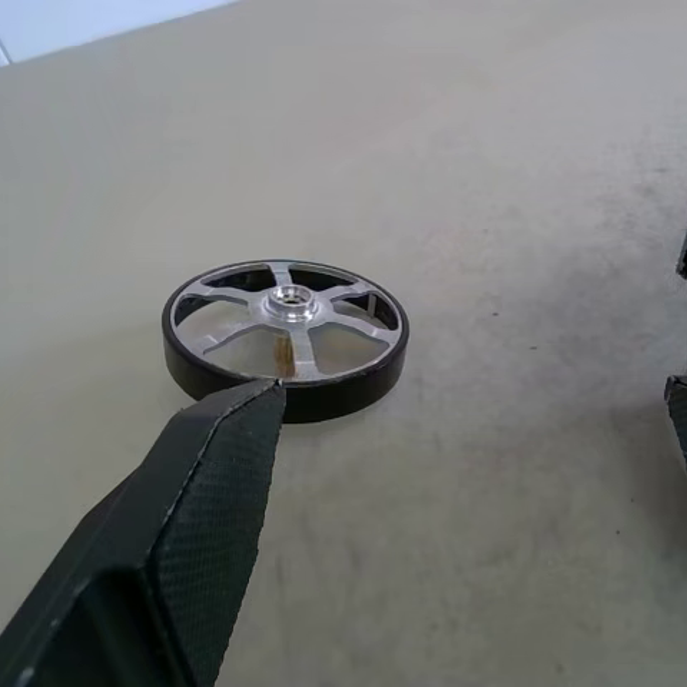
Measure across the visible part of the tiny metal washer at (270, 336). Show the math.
Real size ≈ 7.6 cm
Edges: (164, 315), (402, 362)
Size in the image = √((402 − 164)² + (362 − 315)²) = 243 px
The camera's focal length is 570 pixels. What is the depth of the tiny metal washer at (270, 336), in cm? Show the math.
Distance = focal length × real size / size in the image = 570 × 7.6 / 243 = 17.8 cm
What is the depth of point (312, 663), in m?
0.132
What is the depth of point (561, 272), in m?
0.237
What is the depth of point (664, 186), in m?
0.279
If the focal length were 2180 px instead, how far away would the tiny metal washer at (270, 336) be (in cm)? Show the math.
Distance = focal length × real size / size in the image = 2180 × 7.6 / 243 = 68.2 cm
